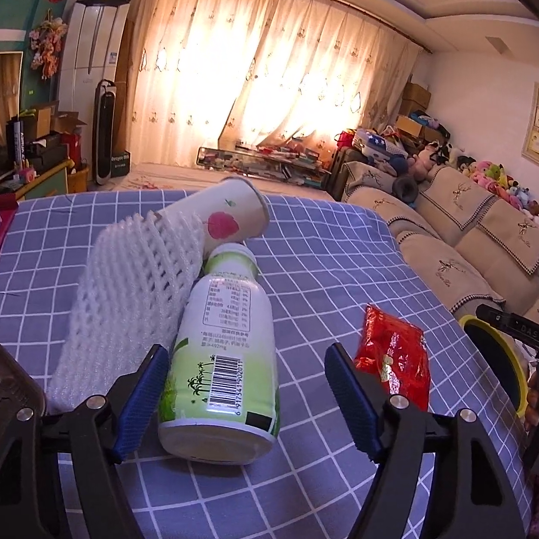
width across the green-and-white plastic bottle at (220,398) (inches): 1.8
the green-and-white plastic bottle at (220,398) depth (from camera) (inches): 3.5
